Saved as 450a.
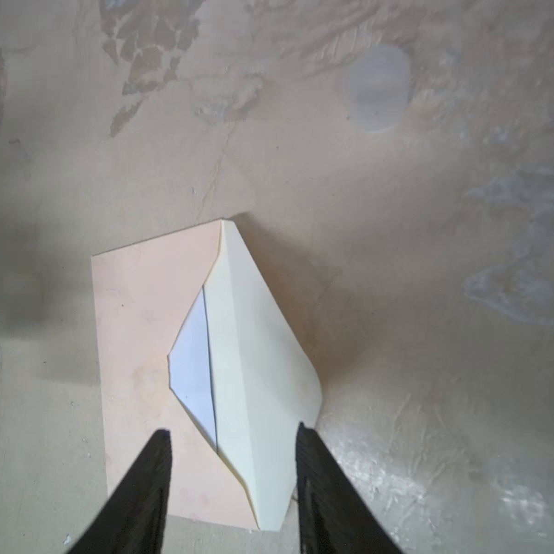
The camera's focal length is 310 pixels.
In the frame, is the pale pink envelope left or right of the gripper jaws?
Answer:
left
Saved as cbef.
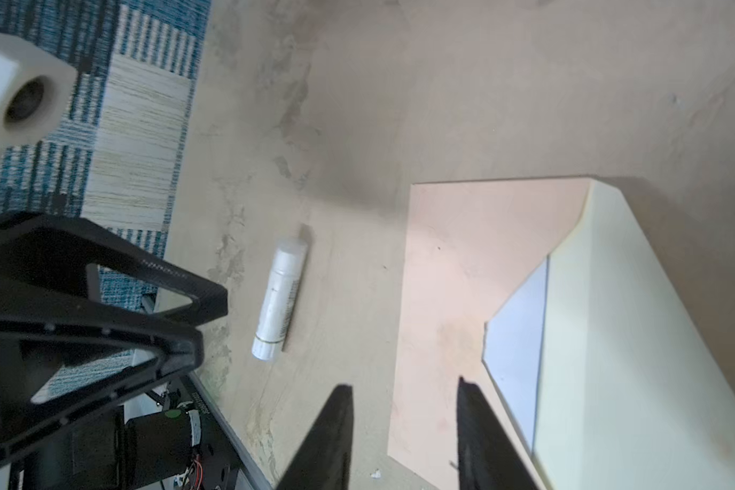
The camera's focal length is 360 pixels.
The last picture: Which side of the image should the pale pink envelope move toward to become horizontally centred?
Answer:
left
